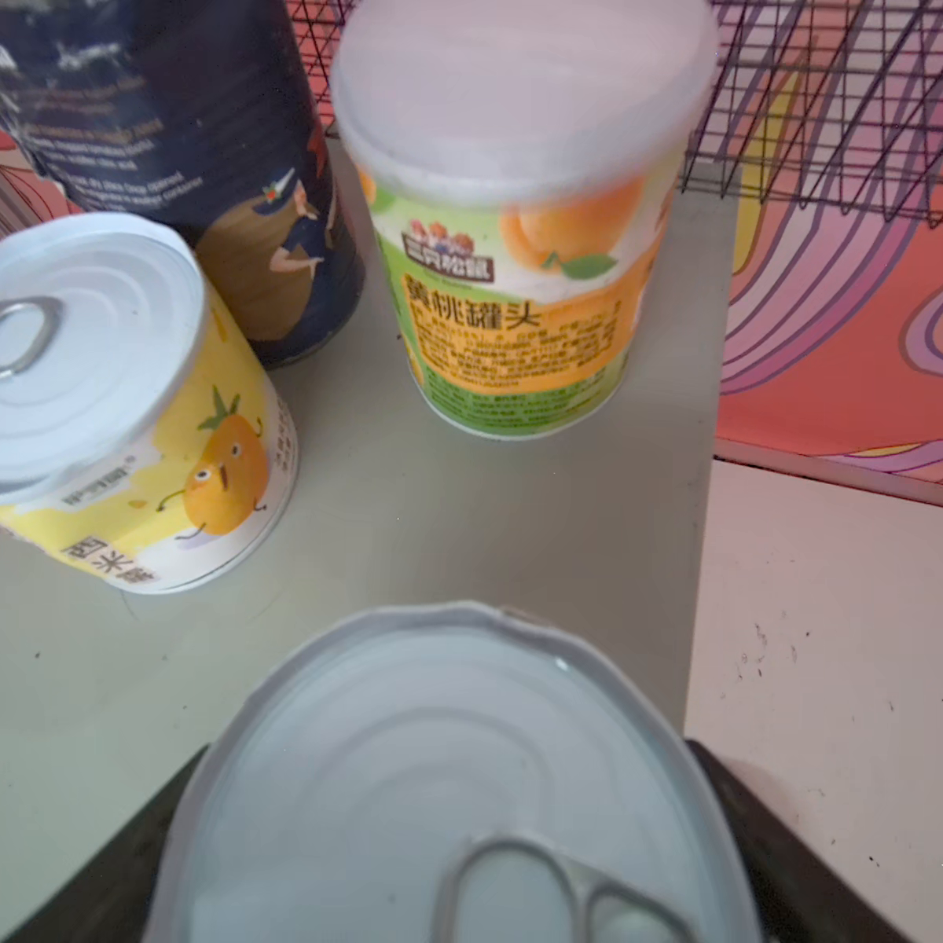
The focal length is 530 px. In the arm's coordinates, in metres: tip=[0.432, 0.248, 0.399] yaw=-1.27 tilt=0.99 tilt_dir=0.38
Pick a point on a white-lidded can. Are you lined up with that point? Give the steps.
White-lidded can: pixel (75, 407)
Where the gripper would land if lowered vertically: (454, 776)
Offset right in the image ≈ -0.073 m
Offset up in the image ≈ 0.062 m
Image right, in the arm's axes = (cos(yaw), sin(yaw)) = (cos(-1.27), sin(-1.27)) = (0.296, -0.955)
Image up, in the arm's axes = (-sin(yaw), cos(yaw)) = (0.955, 0.296)
Move = offset right × image right + offset up × image up = -0.073 × (0.296, -0.955) + 0.062 × (0.955, 0.296) = (0.038, 0.088) m
Target = tip + move = (0.432, 0.248) + (0.038, 0.088) = (0.470, 0.336) m
Length of the move = √(0.038² + 0.088²) = 0.096 m
Lined up (within 0.02 m)? 0.096 ≥ 0.02, so no
